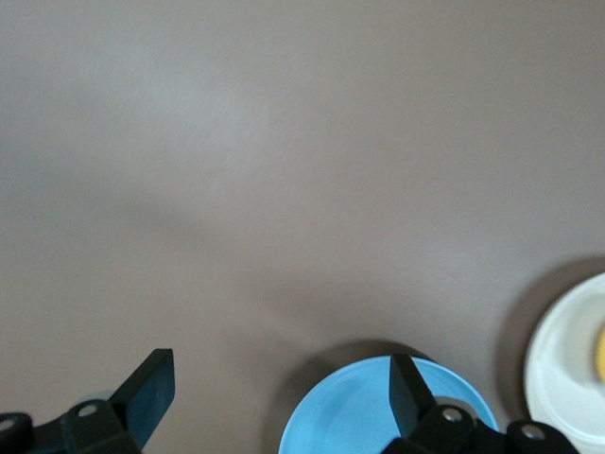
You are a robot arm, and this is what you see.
Question: For the fingertips to meet the cream-white plate @ (562,379), what sideways, vertical and forward/back shift is required? Round it.
Answer: right: 0.25 m, then down: 0.09 m, then forward: 0.16 m

